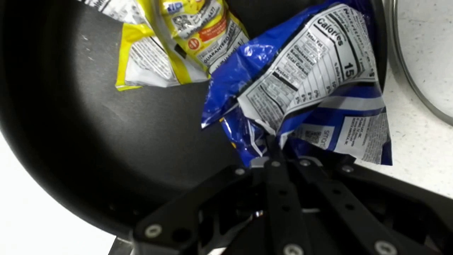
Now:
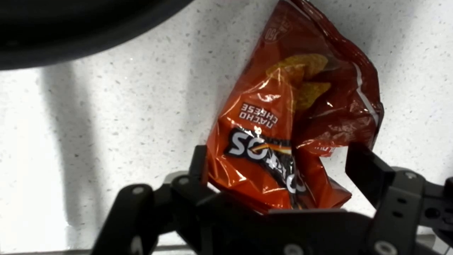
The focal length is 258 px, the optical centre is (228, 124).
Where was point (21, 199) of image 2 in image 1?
out of view
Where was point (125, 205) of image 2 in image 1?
on the gripper
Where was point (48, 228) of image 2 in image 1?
out of view
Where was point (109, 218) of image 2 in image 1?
on the gripper
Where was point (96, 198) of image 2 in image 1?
out of view
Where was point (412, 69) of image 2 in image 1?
out of view
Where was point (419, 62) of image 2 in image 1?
out of view
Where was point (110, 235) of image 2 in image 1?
on the gripper
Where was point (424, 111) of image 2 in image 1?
out of view
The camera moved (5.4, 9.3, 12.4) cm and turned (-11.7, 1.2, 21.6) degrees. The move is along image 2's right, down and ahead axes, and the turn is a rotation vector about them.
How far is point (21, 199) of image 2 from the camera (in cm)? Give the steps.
In image 1: out of view, so can't triangulate
Depth by eye ≈ 18.5 cm
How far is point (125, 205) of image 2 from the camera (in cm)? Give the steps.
In image 1: it moves with the camera, so can't triangulate
Depth by eye ≈ 9.6 cm
